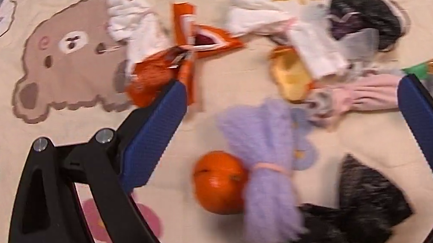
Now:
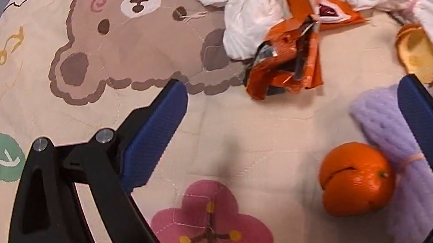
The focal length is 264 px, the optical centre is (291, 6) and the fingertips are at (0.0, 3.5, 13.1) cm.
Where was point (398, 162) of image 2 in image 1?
[248, 169]
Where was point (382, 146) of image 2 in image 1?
[237, 155]
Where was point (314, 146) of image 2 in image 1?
[193, 153]
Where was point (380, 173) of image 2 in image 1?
[232, 176]
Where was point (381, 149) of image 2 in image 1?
[237, 157]
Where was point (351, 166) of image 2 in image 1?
[207, 170]
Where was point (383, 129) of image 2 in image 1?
[236, 141]
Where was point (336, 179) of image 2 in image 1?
[198, 180]
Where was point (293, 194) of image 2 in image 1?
[177, 191]
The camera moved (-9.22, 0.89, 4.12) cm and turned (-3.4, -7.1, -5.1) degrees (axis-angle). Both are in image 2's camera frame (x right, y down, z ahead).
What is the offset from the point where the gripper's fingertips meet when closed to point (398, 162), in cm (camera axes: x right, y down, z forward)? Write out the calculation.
Same point in image 1: (248, 169)
Lens distortion: too large to triangulate
Estimated depth ≈ 14.2 cm
Right of the camera ≈ 7.1 cm
Down from the camera ≈ 10.4 cm
Offset = (right, down, depth) − fingertips = (7.1, 10.4, 14.2) − (0.0, 3.5, 13.1) = (7.1, 6.9, 1.1) cm
If I closed now, would that point be between the fingertips? no
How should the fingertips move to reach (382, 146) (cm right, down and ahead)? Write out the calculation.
Same point in image 1: (237, 155)
Lens distortion: too large to triangulate
Estimated depth ≈ 15.5 cm
Right of the camera ≈ 6.2 cm
Down from the camera ≈ 9.7 cm
Offset = (right, down, depth) − fingertips = (6.2, 9.7, 15.5) − (0.0, 3.5, 13.1) = (6.2, 6.2, 2.4) cm
If I closed now, would that point be between the fingertips? no
